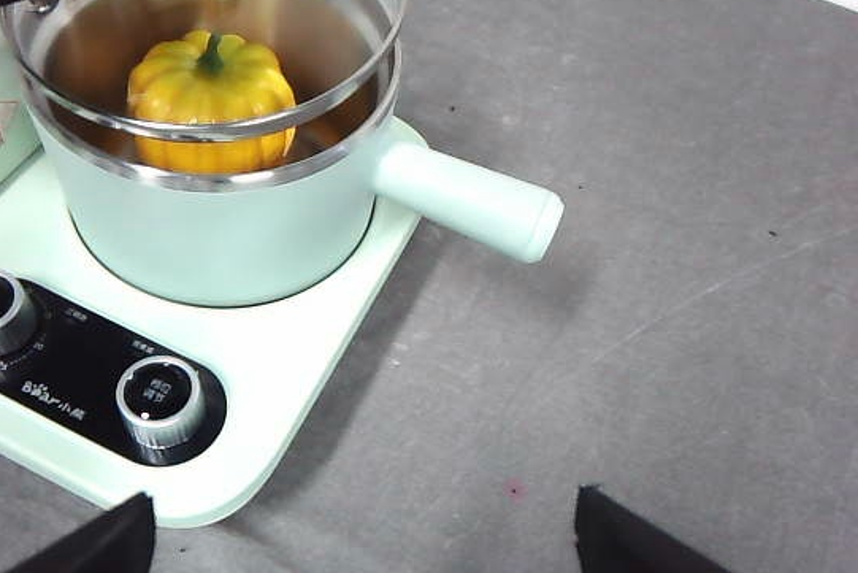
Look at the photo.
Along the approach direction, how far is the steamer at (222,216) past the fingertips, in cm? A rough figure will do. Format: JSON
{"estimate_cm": 17}
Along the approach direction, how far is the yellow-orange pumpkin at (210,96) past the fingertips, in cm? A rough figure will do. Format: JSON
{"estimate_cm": 24}
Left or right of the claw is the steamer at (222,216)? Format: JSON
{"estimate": "left"}
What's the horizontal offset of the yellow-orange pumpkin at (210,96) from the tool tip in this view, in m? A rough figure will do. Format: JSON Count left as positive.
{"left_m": 0.07}
